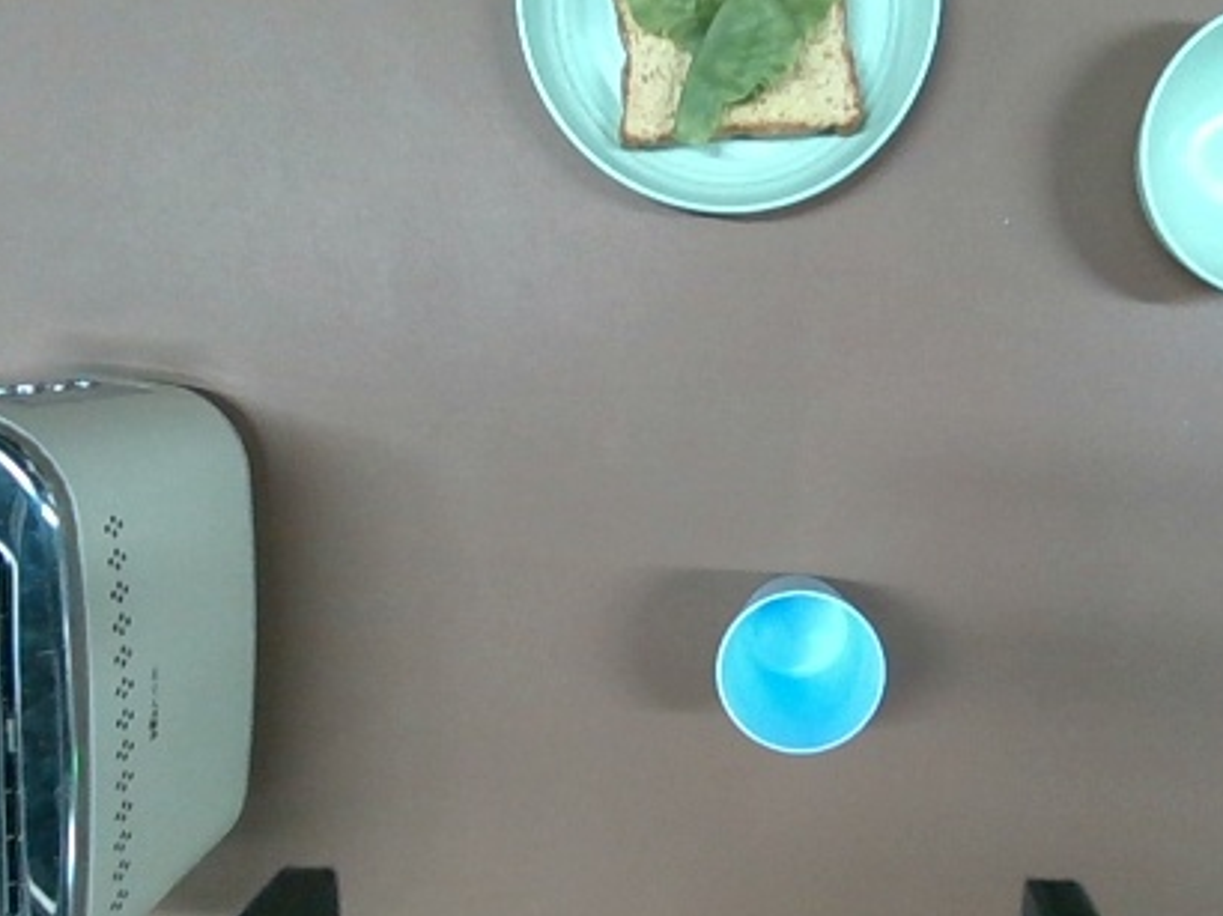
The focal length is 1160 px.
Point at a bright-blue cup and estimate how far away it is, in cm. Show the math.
Position in the image: (800, 666)
Edge pixels: (742, 729), (858, 613)
Apparent size = sqrt((858 - 742)^2 + (729 - 613)^2) = 164 px
Physical size: about 8.2 cm
Distance from the camera = focal length * physical size / apparent size = 1160 * 8.2 / 164 = 58.0 cm
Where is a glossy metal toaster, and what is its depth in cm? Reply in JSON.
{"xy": [16, 687], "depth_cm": 43.2}
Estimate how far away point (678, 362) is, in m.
0.590
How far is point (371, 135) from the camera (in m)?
0.572
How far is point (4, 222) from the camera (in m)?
0.577
